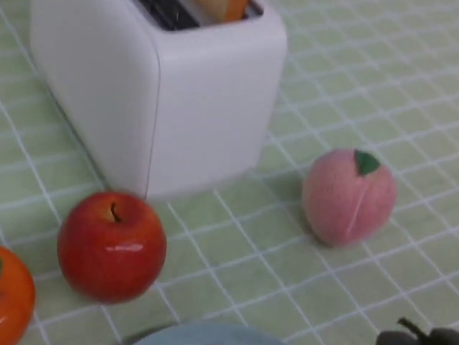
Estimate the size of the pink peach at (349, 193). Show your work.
Real size ~ 7.4 cm
Endpoints: (306, 215), (390, 173)
Apparent size = sqrt((390 - 306)**2 + (215 - 173)**2) = 94 px
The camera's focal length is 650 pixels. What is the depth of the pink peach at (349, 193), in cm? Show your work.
Distance = focal length * real size / apparent size = 650 * 7.4 / 94 = 51.2 cm
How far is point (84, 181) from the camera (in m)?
0.56
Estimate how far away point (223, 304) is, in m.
0.50
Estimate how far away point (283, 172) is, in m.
0.61
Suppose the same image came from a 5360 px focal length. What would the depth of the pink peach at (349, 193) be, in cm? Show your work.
Distance = focal length * real size / apparent size = 5360 * 7.4 / 94 = 422.0 cm
